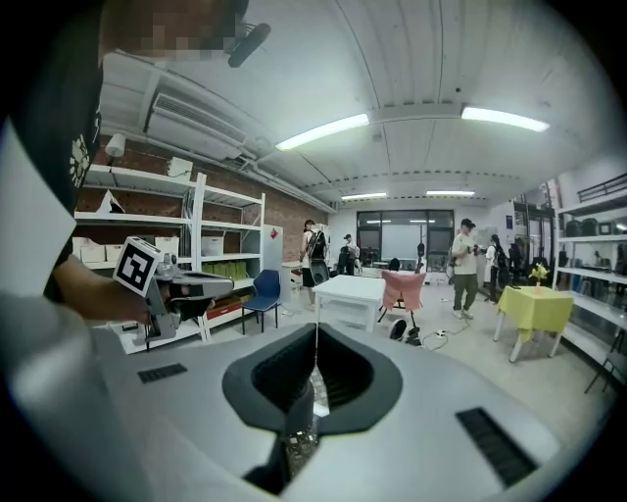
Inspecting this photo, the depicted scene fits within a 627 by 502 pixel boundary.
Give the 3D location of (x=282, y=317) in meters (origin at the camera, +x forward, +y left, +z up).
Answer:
(2.264, 0.570, -1.076)

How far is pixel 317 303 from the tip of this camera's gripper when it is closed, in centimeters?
127.8

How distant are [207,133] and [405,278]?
3257 mm

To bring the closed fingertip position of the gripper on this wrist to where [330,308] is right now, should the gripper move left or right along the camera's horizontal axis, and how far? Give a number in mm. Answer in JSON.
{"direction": "right", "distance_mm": 134}

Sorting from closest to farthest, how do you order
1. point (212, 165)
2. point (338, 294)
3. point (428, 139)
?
point (338, 294) < point (428, 139) < point (212, 165)

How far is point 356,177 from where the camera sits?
3318 millimetres

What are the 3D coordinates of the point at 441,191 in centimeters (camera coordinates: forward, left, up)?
(262.7, -280.6, 135.7)

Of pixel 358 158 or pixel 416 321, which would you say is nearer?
pixel 416 321

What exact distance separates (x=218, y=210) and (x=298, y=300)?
2.309 metres

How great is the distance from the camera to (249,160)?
2.069m

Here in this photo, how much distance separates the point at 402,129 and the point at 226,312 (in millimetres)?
3603

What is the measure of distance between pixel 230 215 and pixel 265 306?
1706 mm

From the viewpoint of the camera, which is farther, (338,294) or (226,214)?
(226,214)

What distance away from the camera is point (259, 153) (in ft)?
7.373

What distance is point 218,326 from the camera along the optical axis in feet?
5.686

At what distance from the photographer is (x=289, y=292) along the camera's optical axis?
3032mm

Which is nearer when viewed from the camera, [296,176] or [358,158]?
[358,158]

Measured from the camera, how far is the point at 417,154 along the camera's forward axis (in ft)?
6.709

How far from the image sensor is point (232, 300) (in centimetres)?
204.4

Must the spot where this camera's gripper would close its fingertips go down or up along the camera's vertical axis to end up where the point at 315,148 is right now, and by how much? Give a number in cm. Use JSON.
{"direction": "up", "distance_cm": 182.8}

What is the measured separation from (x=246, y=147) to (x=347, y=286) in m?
2.695

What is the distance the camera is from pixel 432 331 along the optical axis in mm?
1613

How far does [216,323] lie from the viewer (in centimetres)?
159.0

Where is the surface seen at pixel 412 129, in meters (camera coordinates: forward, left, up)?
(1.508, -1.346, 1.716)

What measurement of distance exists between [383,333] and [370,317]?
103.2 cm

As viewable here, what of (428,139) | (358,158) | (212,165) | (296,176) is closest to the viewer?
(428,139)

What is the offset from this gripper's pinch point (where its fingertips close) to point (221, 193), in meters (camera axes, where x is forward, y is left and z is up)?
(1.507, 1.207, 0.789)
